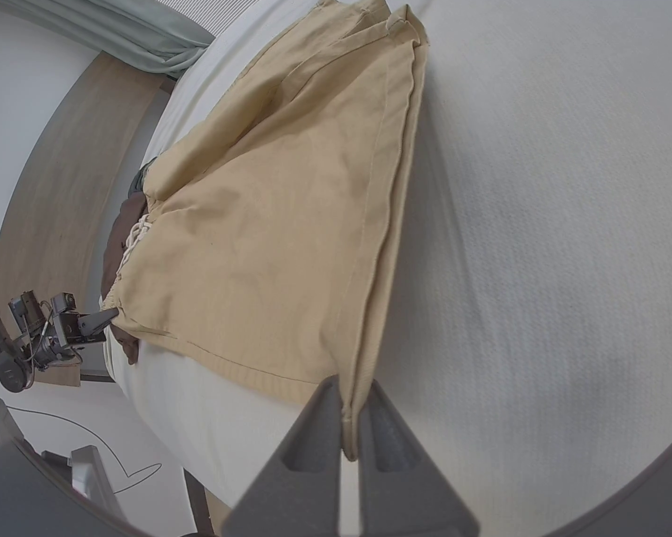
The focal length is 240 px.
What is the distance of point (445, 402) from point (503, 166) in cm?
11.7

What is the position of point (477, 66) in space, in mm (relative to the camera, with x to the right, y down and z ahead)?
(90, -128, 109)

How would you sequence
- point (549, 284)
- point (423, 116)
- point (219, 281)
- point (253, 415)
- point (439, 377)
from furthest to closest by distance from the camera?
point (219, 281) → point (253, 415) → point (423, 116) → point (439, 377) → point (549, 284)

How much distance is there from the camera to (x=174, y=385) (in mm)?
265

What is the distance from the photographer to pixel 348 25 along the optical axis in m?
0.150

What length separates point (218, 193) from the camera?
0.207m

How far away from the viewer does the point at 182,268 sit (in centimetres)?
23.5

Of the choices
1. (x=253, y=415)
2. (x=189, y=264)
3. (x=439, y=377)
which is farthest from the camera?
(x=189, y=264)

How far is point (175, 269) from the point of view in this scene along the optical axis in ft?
0.789

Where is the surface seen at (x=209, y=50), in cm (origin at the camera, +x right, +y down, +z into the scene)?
(-58.6, -96.5, 77.0)

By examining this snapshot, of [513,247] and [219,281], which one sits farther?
[219,281]

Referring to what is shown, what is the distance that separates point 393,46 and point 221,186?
0.184 m

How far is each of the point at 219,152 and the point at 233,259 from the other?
129 millimetres

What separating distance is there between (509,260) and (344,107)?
144mm

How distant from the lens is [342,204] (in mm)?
138

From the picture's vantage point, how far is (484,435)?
0.086 metres

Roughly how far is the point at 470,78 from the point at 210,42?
4.654 ft

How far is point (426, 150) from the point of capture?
12.5 cm

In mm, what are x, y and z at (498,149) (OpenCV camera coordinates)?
(83, -60, 100)

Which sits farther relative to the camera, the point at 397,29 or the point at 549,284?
the point at 397,29

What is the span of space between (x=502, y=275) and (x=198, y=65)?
50.26 inches

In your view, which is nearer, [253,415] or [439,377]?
[439,377]

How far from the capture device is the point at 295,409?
14.7 centimetres
